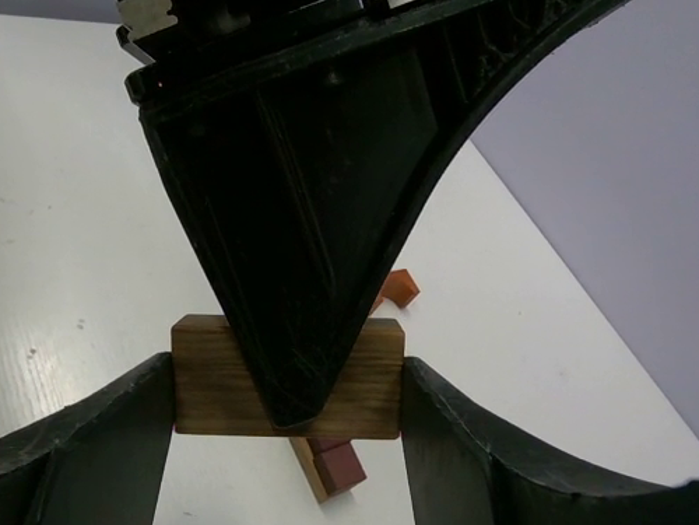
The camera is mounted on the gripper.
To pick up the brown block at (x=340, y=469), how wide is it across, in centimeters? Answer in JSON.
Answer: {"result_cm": 3.1}
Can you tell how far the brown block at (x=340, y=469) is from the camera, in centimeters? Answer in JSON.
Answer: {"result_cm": 40.8}
